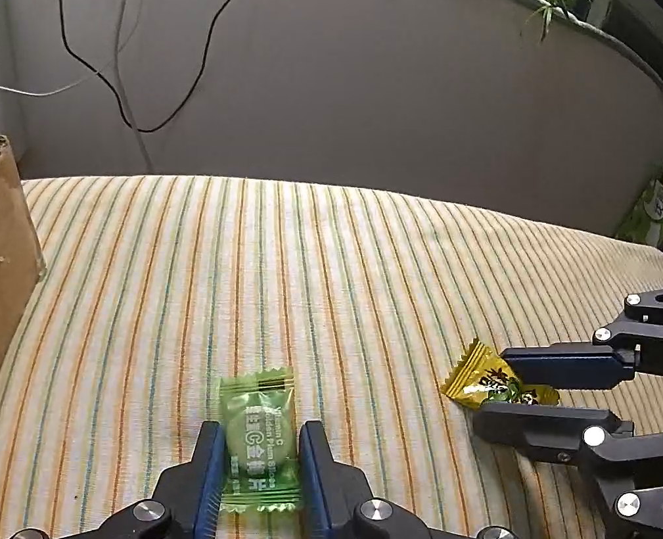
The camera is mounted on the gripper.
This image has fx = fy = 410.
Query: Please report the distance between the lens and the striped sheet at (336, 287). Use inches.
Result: 6.7
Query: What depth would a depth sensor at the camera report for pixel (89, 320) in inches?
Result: 5.1
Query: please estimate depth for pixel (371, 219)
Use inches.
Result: 8.4
